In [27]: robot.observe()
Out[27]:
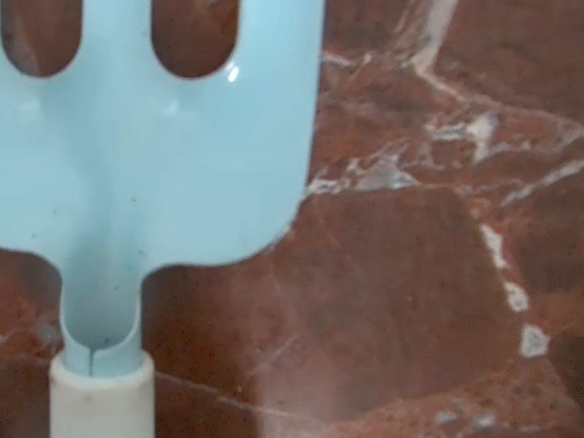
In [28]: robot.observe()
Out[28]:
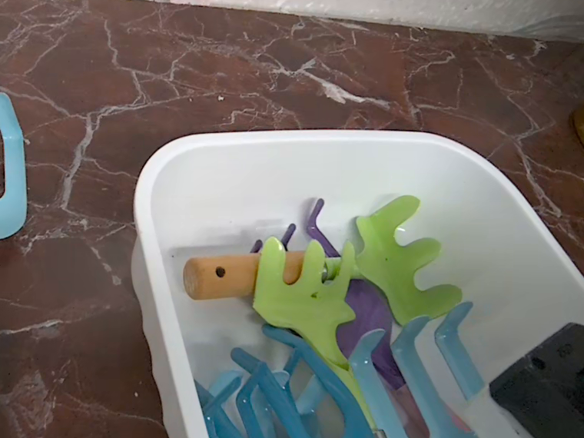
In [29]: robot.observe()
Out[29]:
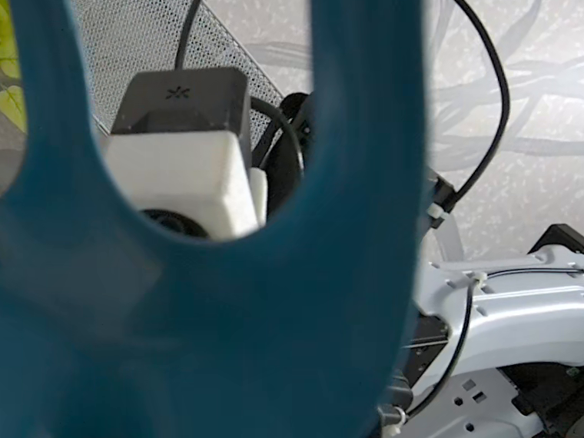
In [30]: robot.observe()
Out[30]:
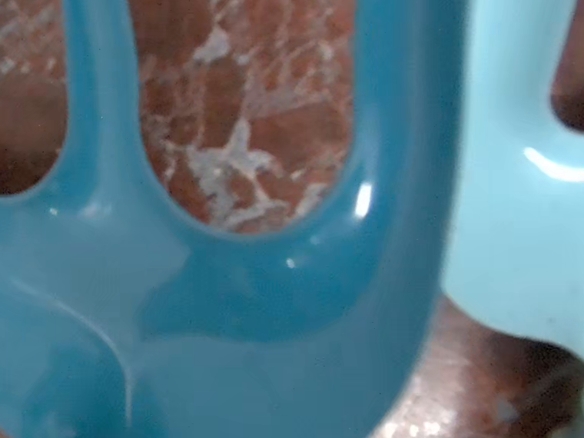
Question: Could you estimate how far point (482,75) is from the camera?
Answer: 8.1 cm.

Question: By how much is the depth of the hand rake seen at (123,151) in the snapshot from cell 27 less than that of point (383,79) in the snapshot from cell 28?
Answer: 45.4 cm.

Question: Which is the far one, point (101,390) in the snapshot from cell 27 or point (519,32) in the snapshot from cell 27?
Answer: Point (519,32) in the snapshot from cell 27.

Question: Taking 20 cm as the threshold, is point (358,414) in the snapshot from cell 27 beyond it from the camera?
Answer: No.

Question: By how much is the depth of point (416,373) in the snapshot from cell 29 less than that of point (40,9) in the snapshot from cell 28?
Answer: 8.2 cm.

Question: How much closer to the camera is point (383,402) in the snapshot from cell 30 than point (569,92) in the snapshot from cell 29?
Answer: 72.0 cm.

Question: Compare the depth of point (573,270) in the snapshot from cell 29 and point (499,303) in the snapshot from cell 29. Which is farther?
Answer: Point (573,270) in the snapshot from cell 29.

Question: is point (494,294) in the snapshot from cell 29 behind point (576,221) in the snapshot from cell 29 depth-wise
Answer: No.

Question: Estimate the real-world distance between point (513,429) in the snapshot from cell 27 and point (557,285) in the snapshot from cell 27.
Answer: 2.8 cm.

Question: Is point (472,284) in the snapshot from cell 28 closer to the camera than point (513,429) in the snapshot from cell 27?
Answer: No.

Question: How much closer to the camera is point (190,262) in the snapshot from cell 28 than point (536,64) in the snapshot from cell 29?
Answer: 51.0 cm.

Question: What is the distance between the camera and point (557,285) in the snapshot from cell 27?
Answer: 12.1 cm.

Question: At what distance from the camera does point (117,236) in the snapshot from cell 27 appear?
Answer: 8.1 cm.

